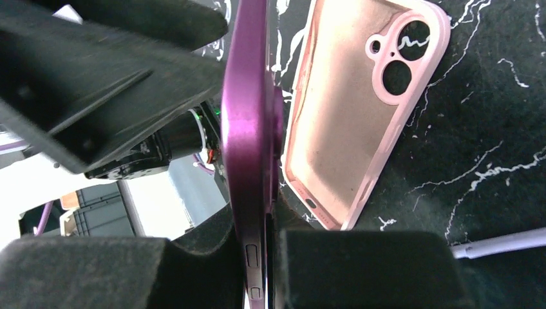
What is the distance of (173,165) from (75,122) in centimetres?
66.7

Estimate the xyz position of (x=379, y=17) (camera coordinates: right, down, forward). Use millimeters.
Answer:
(51, -67, 134)

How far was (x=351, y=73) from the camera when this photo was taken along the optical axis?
158mm

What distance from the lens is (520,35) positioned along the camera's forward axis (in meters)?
0.094

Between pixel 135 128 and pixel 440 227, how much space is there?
6.19 inches

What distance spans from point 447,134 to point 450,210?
1.47 inches

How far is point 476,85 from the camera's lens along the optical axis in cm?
10.9

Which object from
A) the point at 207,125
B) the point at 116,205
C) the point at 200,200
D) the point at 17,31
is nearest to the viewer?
the point at 17,31

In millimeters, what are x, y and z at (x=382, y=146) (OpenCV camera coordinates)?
(60, -6, 153)

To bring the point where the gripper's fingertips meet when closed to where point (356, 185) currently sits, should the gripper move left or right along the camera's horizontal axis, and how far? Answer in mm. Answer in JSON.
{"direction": "right", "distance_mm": 62}

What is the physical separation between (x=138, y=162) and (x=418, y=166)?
29.9cm

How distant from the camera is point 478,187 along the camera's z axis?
0.119m

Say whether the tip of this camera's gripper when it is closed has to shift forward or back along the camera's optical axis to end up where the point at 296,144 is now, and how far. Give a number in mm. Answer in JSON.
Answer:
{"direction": "forward", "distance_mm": 76}

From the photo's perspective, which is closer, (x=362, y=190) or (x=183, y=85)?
(x=183, y=85)

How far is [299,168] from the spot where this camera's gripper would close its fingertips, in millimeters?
89

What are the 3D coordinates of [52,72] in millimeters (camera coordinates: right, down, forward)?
(-87, -33, 108)

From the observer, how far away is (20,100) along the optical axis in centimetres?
10.5

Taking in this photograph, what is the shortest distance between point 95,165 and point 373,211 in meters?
0.156

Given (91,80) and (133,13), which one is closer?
(91,80)

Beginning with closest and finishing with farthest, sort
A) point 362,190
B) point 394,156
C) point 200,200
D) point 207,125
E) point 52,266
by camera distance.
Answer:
point 52,266
point 394,156
point 362,190
point 207,125
point 200,200

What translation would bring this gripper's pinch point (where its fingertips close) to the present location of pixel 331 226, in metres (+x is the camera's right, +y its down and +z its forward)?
(0.052, 0.035, 0.062)

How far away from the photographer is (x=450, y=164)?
126 millimetres

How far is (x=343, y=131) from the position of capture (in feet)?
0.582

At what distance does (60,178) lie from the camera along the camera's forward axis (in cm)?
31.9

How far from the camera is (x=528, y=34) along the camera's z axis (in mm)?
92

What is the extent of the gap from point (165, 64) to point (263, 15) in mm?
64
